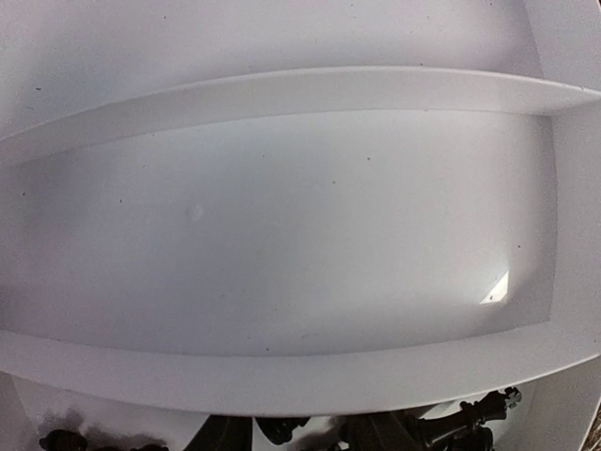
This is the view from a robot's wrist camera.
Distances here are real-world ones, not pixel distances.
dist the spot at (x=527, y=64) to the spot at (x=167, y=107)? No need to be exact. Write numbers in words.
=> one hundred twenty-three millimetres
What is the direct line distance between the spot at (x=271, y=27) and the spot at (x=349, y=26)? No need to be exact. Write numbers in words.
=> twenty-five millimetres
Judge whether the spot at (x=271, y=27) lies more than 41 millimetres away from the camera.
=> yes
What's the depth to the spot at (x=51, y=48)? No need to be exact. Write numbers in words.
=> ninety-seven millimetres
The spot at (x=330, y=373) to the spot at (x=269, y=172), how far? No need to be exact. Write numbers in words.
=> sixty-four millimetres
